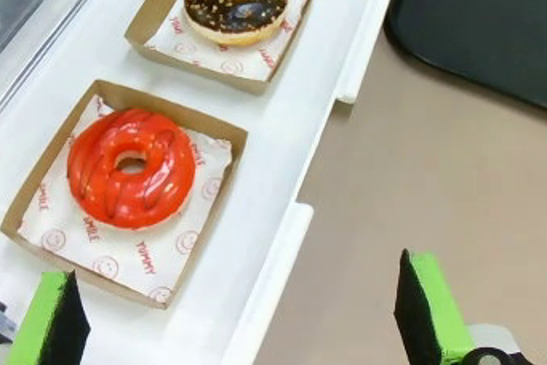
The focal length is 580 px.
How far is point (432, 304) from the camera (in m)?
0.111
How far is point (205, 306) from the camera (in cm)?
38.1
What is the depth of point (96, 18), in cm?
52.6
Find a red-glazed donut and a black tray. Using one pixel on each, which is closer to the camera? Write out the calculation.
Red-glazed donut: pixel (125, 200), depth ≈ 39.0 cm
Black tray: pixel (506, 4), depth ≈ 53.5 cm
Depths: 39.0 < 53.5
Answer: red-glazed donut
